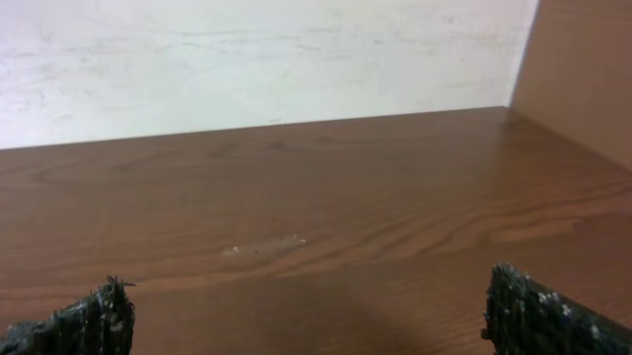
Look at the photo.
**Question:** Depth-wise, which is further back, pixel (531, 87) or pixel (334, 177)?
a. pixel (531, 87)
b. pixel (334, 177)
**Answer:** a. pixel (531, 87)

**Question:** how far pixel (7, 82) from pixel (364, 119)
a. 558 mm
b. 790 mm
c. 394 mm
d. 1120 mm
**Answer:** a. 558 mm

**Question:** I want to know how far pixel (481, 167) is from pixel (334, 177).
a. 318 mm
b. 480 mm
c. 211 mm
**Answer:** c. 211 mm

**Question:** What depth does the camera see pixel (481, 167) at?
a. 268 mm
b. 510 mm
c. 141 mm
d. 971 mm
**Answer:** b. 510 mm

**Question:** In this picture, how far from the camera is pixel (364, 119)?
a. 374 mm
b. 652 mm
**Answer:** b. 652 mm

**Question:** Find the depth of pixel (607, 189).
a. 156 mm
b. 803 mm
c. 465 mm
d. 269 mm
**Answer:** c. 465 mm

